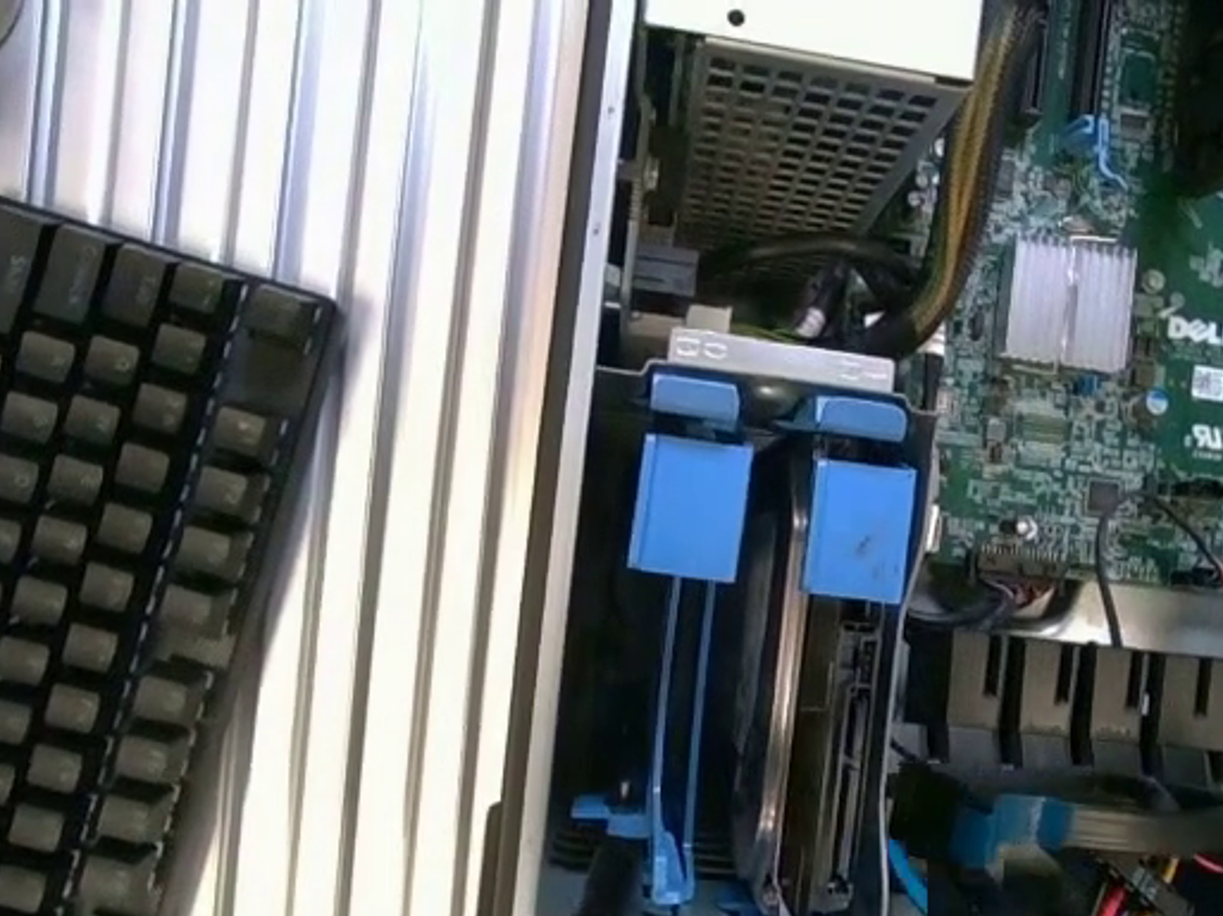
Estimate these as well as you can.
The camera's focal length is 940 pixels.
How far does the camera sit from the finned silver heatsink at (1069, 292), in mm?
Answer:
I'd estimate 320 mm.
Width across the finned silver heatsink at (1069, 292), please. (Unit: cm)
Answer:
Probably around 4.7 cm.
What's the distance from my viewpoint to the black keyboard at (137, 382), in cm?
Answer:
I'd estimate 29.0 cm.
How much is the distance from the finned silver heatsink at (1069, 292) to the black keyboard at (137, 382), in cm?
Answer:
Around 30.6 cm.
